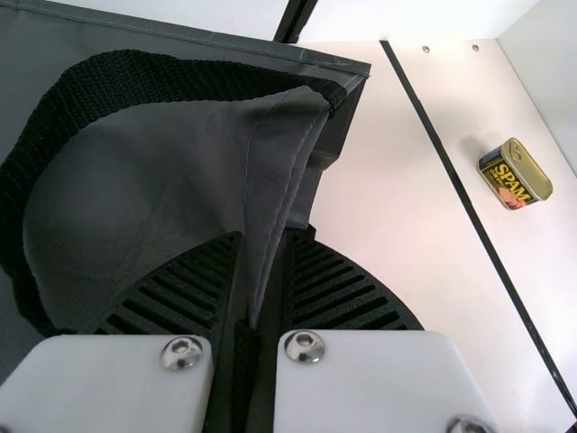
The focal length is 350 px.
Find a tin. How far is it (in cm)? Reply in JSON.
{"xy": [509, 170], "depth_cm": 49.8}
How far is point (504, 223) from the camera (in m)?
0.513
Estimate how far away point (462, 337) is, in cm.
41.5
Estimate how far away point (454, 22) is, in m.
0.575
